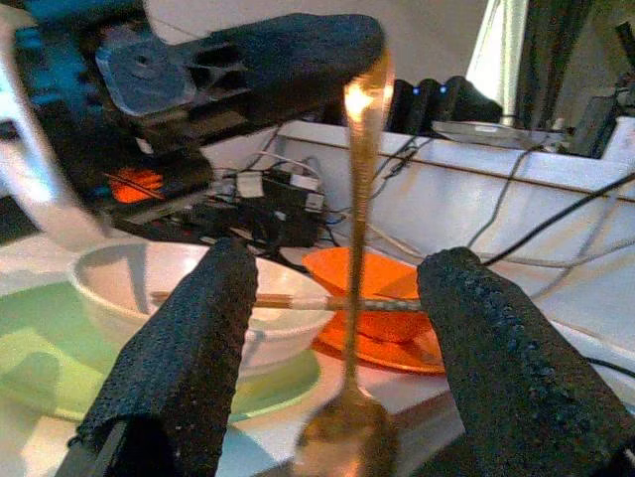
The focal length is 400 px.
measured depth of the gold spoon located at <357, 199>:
0.149 m
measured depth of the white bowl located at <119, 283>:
0.270 m
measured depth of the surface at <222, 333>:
0.074 m
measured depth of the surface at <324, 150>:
0.810 m
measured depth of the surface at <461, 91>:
0.658 m
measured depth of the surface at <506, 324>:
0.069 m
